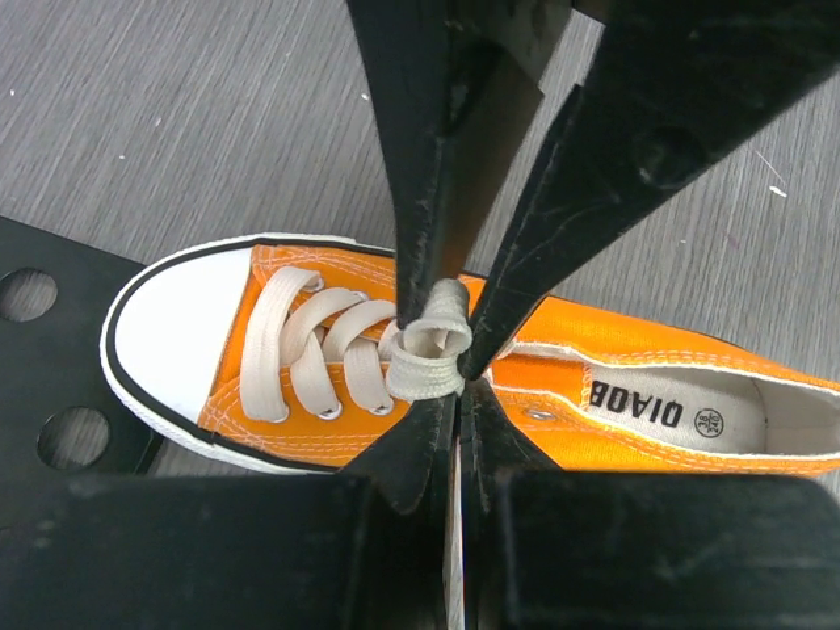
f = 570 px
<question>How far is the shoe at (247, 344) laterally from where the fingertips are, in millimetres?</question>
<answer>63 mm to the left</answer>
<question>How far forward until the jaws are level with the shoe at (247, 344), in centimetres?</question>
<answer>2 cm</answer>
